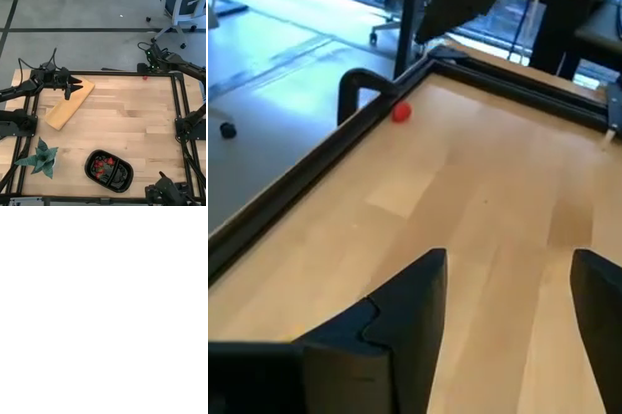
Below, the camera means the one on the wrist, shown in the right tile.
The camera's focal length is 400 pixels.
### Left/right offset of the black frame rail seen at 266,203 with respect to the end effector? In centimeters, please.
19 cm to the left

